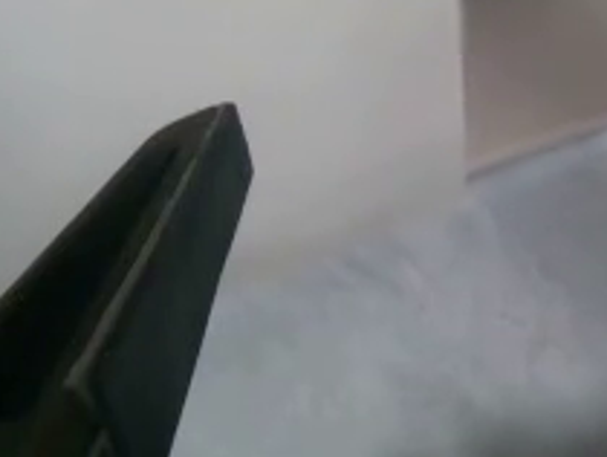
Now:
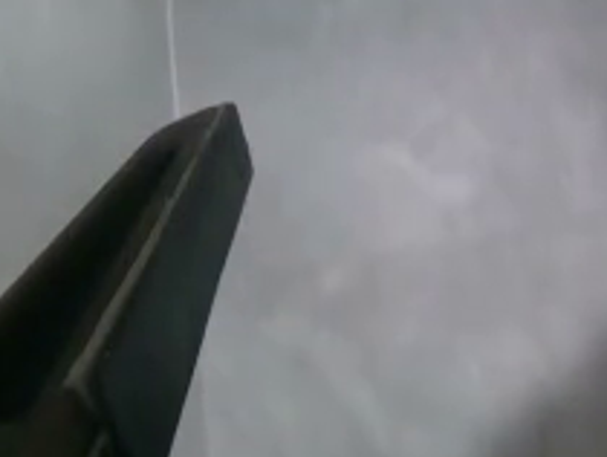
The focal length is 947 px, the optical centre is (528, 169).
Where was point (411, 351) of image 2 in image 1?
out of view
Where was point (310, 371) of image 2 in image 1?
out of view
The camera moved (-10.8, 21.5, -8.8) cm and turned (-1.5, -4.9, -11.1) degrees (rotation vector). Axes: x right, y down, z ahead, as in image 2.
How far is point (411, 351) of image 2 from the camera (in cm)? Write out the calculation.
Same point in image 1: out of view, so can't triangulate
Estimated depth ≈ 75.5 cm
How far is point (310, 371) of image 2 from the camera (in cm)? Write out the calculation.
Same point in image 1: out of view, so can't triangulate
Estimated depth ≈ 74.8 cm
